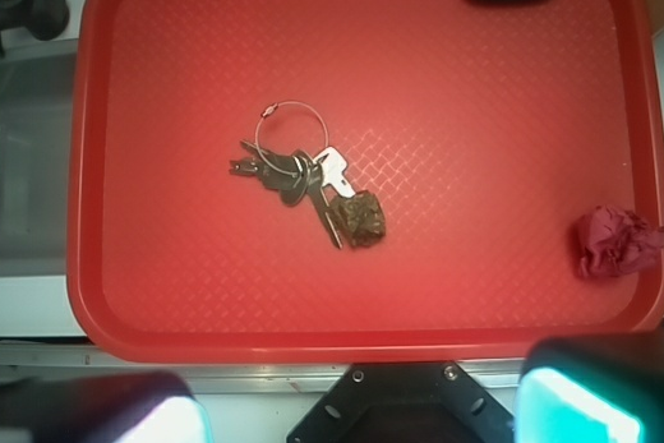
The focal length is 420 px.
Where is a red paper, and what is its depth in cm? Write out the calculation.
Position in the image: (621, 244)
Edge pixels: (621, 209), (627, 273)
Size in pixels = √((627 - 621)² + (273 - 209)²) = 64 px
Physical size ≈ 3.9 cm
Depth = focal length × physical size / size in pixels = 420 × 3.9 / 64 = 25.6 cm
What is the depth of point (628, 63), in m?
0.285
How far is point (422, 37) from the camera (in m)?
0.290
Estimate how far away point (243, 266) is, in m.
0.279
